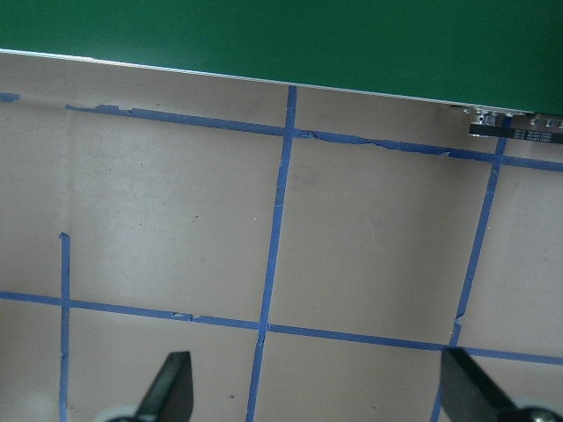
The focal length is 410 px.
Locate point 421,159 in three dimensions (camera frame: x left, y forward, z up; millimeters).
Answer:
(-151, 455, 55)

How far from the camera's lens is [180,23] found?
36.1 cm

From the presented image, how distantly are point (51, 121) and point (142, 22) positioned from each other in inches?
6.87

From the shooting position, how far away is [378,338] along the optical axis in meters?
0.502

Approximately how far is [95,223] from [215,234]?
0.140 m

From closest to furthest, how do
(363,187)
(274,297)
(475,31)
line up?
(475,31)
(363,187)
(274,297)

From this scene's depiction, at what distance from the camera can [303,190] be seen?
0.464m

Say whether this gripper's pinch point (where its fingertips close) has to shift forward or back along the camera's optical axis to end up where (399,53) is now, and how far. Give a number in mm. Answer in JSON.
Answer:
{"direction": "forward", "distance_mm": 204}

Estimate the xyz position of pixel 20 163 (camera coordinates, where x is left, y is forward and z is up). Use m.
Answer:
(0.303, 0.462, 0.051)

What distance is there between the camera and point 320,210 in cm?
46.8

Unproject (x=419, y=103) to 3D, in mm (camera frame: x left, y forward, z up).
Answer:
(-144, 441, 115)

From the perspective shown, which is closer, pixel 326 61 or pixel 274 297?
pixel 326 61

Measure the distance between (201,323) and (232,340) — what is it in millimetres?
44

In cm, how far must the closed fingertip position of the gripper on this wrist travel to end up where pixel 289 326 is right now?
35.0

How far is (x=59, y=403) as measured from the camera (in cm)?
52.8

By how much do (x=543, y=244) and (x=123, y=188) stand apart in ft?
1.613

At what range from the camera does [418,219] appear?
0.469 metres

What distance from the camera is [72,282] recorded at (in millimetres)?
491

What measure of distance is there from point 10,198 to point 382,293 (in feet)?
1.478

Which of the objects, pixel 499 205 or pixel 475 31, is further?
pixel 499 205

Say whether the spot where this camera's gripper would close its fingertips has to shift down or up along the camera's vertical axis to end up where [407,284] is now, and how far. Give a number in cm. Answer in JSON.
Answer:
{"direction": "down", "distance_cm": 3.1}

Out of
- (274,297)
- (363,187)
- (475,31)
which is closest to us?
(475,31)

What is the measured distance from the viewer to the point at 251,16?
14.17 inches

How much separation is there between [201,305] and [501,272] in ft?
1.186

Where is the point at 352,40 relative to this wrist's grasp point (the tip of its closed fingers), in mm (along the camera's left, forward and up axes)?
(-48, 203, 210)

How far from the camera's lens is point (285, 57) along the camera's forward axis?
1.197 ft

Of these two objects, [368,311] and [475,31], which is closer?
[475,31]
